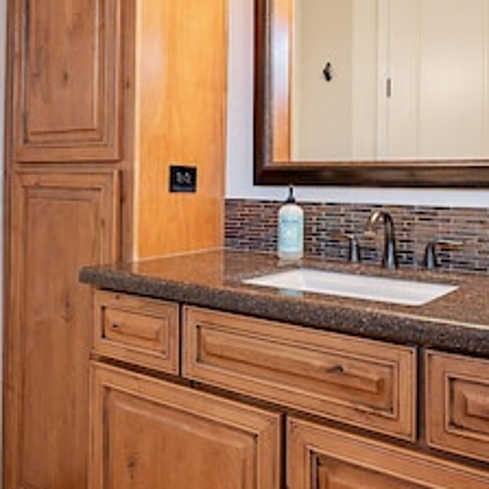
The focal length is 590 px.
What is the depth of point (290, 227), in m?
1.69
